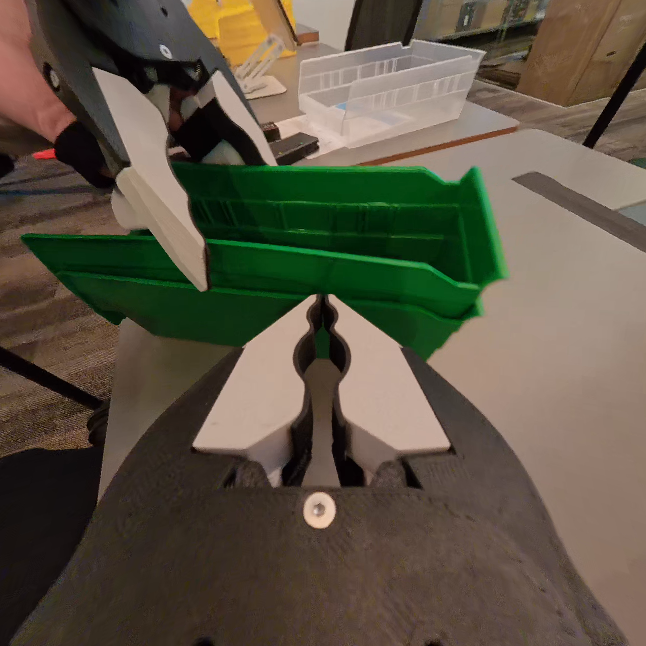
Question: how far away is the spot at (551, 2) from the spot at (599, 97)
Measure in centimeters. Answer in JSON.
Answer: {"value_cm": 85.8}

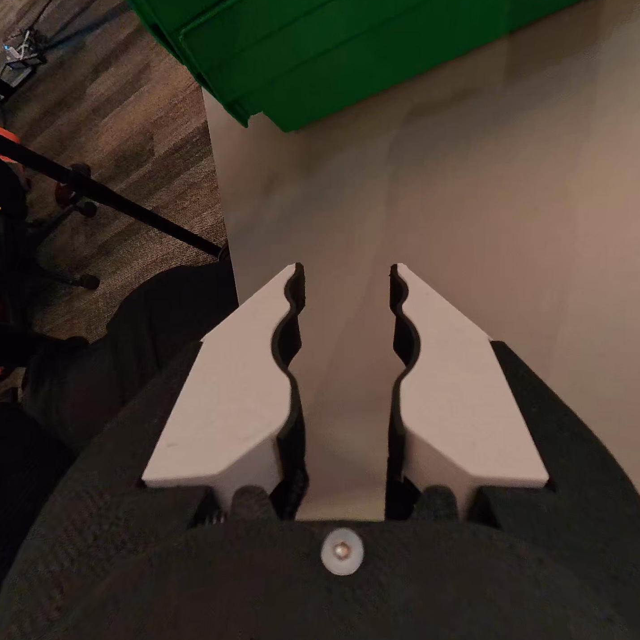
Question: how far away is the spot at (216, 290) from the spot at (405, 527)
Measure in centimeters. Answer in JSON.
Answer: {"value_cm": 31.3}

